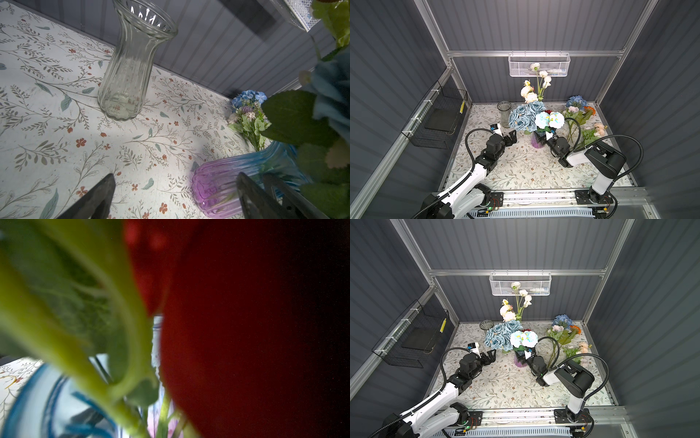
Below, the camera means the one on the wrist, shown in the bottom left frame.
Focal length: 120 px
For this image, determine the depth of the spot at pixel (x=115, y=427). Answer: I'd estimate 21.2 cm.
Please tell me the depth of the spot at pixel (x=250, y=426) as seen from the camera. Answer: Estimated at 6.1 cm.
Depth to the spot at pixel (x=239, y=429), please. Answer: I'd estimate 6.2 cm.
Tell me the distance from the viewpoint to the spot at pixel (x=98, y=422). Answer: It's 7.3 cm away.
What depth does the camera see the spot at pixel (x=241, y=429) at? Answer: About 6.7 cm.
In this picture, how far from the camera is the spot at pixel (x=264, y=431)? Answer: 5.7 cm, roughly.
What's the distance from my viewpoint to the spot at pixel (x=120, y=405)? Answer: Approximately 6.9 cm.
